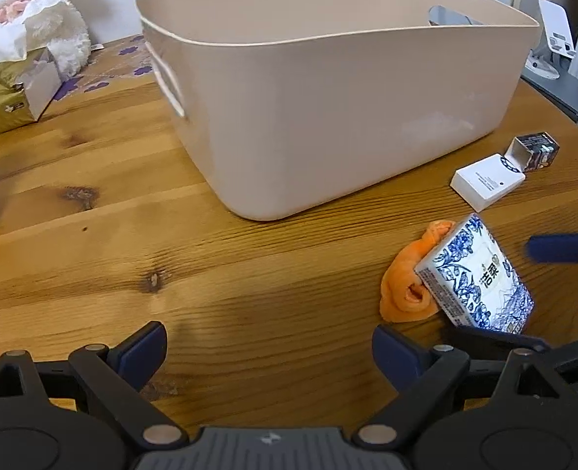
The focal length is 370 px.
[request] Work out how far the cloth at x=405, y=283 is from the camera's viewpoint. Roughly is fine.
[reply] 17 cm
[request] How far is the cloth at x=405, y=283 away from pixel x=284, y=381? Roughly is fine.
[reply] 7 cm
[request] Which one is less deep in the scene, the beige plastic bin at x=333, y=66 or the white plush lamb at x=34, y=13?
[reply] the beige plastic bin
[request] how far the white plush lamb at x=34, y=13 from the beige plastic bin at x=333, y=66
Roughly is fine.
[reply] 40 cm
[request] How far is pixel x=440, y=180 from where the picture was taken? Roughly is fine.
[reply] 24 cm
[request] Estimate how far from the lens pixel x=284, y=381 is. Roughly is fine.
[reply] 16 cm
[request] Is pixel x=88, y=361 farther from the camera than pixel x=395, y=181, or is it the other way around?
[reply] pixel x=395, y=181
